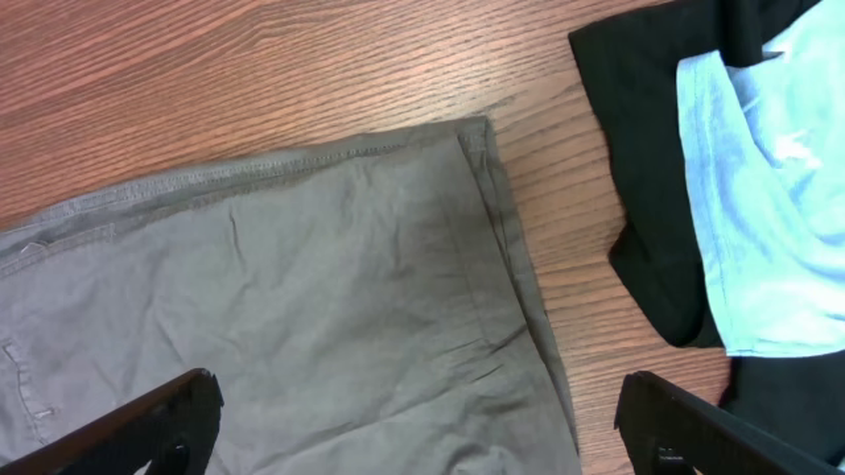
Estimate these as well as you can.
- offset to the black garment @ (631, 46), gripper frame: right by 12.7 centimetres, up by 6.8 centimetres, forward by 20.9 centimetres
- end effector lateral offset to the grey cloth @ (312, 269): left by 8.1 centimetres
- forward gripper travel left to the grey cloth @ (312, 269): 20.9 centimetres
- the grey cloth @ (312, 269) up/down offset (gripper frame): down by 8.5 centimetres
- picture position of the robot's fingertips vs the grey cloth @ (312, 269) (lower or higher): lower
